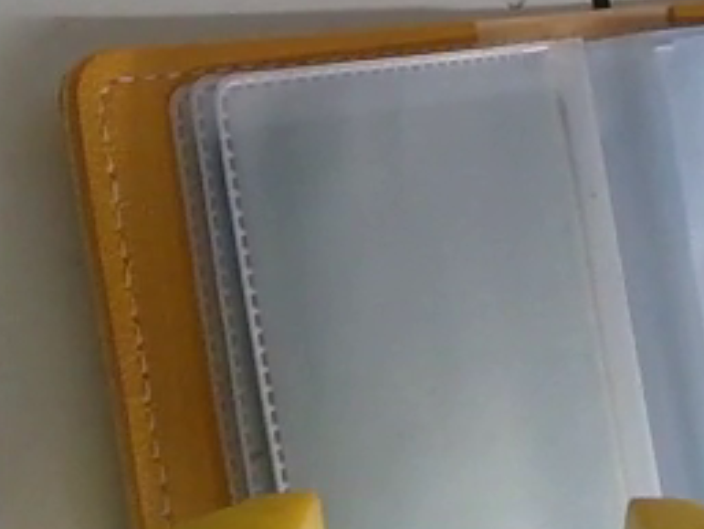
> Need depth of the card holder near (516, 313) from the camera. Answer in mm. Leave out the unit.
141
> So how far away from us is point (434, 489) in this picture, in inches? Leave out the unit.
5.2
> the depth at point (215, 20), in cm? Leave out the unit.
12.9
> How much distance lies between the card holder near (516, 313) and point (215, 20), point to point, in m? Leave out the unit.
0.053
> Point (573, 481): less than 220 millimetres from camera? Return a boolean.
True
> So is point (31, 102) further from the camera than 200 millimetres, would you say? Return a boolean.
False
